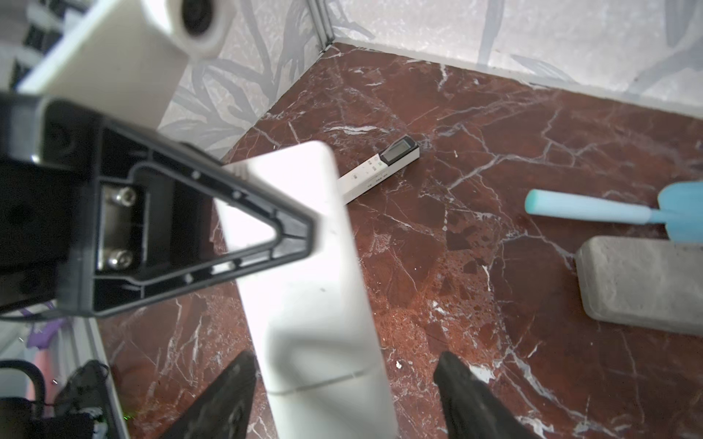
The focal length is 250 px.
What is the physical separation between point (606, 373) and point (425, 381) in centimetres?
15.3

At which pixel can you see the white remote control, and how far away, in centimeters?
[372,173], 35.4 centimeters

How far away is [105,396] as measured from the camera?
0.345 metres

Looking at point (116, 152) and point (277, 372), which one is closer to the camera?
point (116, 152)

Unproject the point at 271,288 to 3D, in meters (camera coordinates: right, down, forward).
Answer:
(-0.030, 0.027, 0.105)

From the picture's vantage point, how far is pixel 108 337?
0.399m

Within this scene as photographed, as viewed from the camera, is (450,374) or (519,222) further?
(519,222)

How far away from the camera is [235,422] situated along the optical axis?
3.07 inches

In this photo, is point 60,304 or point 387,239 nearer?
point 60,304

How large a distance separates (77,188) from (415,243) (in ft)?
0.980

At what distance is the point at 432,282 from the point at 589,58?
37.1cm

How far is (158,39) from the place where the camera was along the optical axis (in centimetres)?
10.4

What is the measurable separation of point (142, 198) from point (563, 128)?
1.464 ft

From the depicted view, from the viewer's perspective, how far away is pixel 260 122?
1.744 ft

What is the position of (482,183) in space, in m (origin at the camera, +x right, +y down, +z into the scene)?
(0.185, -0.047, 0.325)

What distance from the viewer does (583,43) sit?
0.336 m

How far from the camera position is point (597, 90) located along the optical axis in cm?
34.4

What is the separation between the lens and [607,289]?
212 millimetres
